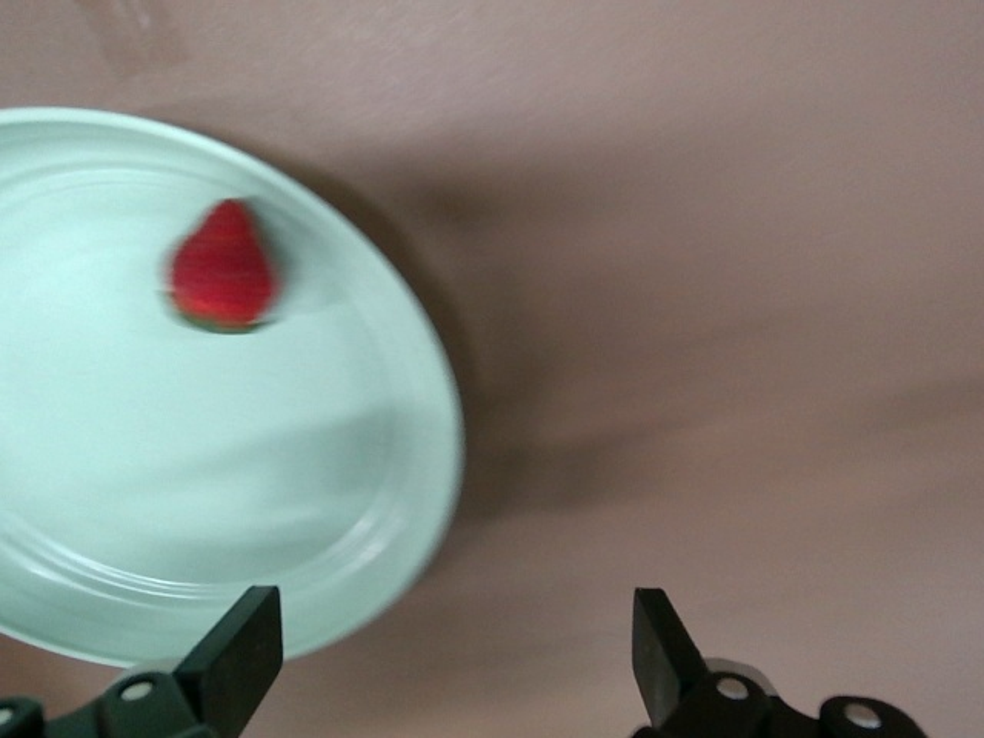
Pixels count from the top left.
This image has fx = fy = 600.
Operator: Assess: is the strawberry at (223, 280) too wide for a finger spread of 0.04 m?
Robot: No.
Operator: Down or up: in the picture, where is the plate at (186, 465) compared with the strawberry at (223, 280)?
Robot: down
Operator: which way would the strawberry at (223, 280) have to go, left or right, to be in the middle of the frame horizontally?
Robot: right
